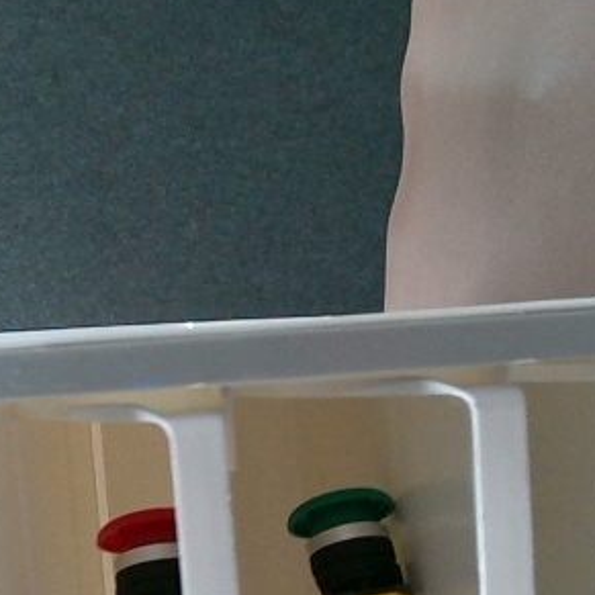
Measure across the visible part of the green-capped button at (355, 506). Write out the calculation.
Physical size ≈ 3.7 cm
Endpoints: (289, 523), (392, 498)
Apparent size = √((392 − 289)² + (523 − 498)²) = 106 px
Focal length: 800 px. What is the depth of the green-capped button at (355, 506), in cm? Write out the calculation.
Distance from the camera = focal length × physical size ÷ apparent size = 800 × 3.7 ÷ 106 = 27.9 cm
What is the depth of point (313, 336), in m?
0.16
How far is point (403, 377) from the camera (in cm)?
18.1
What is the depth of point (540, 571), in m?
0.31
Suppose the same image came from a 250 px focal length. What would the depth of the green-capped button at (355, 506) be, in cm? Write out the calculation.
Distance from the camera = focal length × physical size ÷ apparent size = 250 × 3.7 ÷ 106 = 8.7 cm
